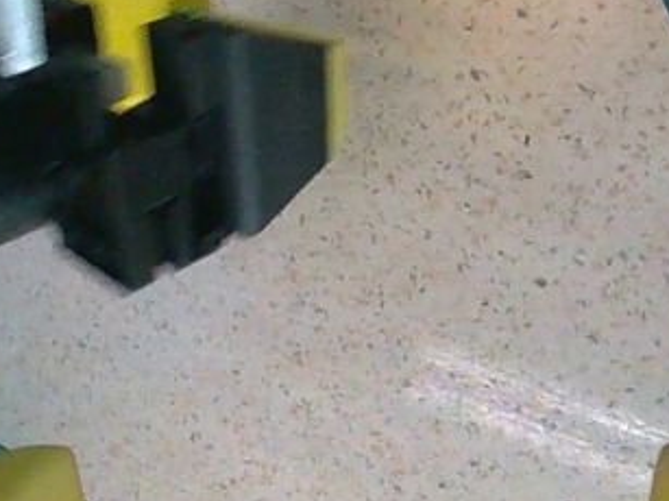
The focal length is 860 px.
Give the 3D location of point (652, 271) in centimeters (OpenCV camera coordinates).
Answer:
(9.9, 0.6, 26.5)

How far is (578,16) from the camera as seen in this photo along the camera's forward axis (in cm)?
26.5

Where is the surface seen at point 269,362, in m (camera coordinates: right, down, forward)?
(-0.028, 0.047, 0.373)

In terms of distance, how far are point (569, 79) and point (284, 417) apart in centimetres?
18.9

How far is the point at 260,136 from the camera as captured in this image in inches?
8.63

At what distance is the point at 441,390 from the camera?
32.2 cm

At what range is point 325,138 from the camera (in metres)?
0.24

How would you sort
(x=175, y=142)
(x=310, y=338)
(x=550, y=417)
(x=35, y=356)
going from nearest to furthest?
1. (x=175, y=142)
2. (x=550, y=417)
3. (x=310, y=338)
4. (x=35, y=356)

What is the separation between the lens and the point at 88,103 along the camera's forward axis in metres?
0.20

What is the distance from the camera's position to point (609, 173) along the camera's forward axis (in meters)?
0.27

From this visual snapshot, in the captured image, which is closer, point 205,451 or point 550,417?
point 550,417

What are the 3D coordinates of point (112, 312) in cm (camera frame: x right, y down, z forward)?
(-11.1, 3.0, 43.4)

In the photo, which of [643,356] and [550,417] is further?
[550,417]

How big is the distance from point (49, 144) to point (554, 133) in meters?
0.16

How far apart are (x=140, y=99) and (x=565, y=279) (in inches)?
5.87

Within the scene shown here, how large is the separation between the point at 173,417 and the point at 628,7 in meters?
0.28

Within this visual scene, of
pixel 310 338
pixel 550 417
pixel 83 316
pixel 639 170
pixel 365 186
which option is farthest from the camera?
pixel 83 316

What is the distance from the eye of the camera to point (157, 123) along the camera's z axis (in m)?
0.21

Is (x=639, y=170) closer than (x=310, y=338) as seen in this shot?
Yes

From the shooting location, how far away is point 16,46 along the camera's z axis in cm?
19.8

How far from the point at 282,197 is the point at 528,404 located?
0.410 feet

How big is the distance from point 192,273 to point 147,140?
19.3cm

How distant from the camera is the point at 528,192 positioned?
28.6 cm
